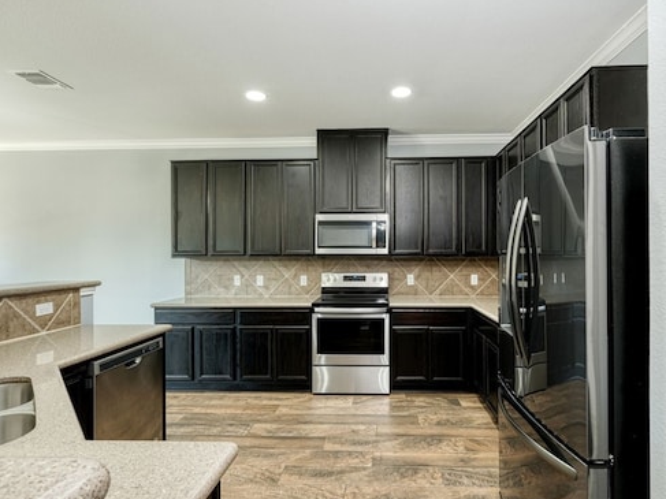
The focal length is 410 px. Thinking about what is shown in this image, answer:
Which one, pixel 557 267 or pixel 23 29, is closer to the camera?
pixel 557 267

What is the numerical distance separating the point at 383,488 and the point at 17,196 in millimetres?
5155

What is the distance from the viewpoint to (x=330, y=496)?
7.26ft

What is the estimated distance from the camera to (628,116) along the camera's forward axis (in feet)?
6.29

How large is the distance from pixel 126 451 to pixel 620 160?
5.23ft

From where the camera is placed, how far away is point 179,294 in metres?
4.74

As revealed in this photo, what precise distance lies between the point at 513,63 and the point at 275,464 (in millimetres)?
3009

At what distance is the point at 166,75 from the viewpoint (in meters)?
3.04

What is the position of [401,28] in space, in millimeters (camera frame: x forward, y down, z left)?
(2259, -1234, -388)

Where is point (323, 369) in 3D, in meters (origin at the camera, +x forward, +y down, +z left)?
(3.86, 1.13, 0.08)

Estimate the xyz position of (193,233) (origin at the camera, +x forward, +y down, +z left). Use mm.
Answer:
(4380, -168, 1421)

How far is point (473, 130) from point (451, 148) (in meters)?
0.31

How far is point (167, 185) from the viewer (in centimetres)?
478

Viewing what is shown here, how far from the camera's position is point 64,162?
4960mm

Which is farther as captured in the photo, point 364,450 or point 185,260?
point 185,260

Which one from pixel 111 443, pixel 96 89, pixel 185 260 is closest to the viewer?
pixel 111 443

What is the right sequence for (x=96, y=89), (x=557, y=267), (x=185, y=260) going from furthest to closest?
(x=185, y=260), (x=96, y=89), (x=557, y=267)

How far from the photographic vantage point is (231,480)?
2.43 metres

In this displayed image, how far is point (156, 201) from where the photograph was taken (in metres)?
4.81

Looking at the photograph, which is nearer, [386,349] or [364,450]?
[364,450]

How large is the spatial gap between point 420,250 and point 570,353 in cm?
277

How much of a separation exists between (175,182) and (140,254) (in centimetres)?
103

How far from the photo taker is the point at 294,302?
413cm
